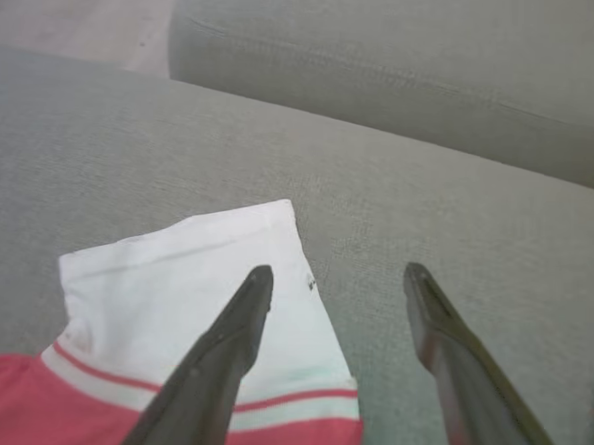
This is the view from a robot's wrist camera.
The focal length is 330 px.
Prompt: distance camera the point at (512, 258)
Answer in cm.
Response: about 19.3 cm

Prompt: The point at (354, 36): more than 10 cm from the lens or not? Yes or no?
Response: yes

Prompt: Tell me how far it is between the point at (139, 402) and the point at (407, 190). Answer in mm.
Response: about 195 mm

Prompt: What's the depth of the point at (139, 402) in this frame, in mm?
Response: about 158 mm

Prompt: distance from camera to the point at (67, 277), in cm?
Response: about 19.3 cm

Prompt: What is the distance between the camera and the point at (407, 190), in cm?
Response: about 21.9 cm

